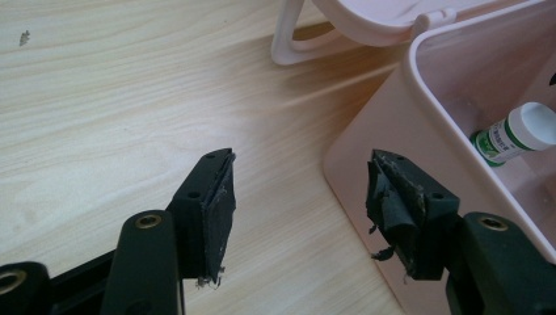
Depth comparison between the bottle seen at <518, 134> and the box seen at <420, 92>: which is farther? The bottle.
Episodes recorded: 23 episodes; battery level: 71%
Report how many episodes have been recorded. 23 episodes have been recorded.
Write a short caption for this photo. Open gripper beside a pink storage box
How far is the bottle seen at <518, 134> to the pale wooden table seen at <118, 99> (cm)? 33 cm.
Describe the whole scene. Two black gripper fingers, worn and frayed on their inner sides, reach in over a surface with a pale wood grain. On the right is a pale pink box with its lid open, and a small white and green bottle lies inside it.
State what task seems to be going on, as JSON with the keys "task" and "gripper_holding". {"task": "putting a small bottle into or taking it out of an open box", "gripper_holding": null}
